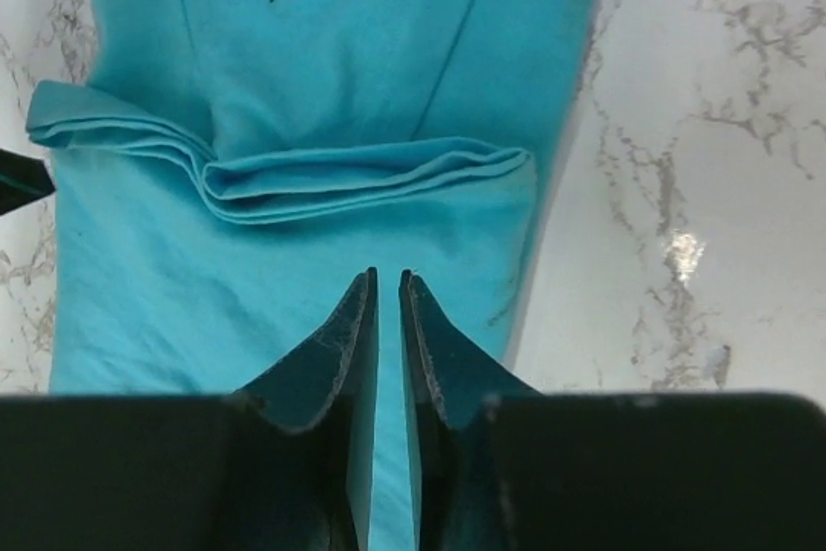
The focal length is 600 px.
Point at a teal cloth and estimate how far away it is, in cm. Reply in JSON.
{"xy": [342, 25], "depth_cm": 20.9}
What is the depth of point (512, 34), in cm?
19.8
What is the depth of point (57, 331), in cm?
28.8
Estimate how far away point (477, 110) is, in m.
0.208
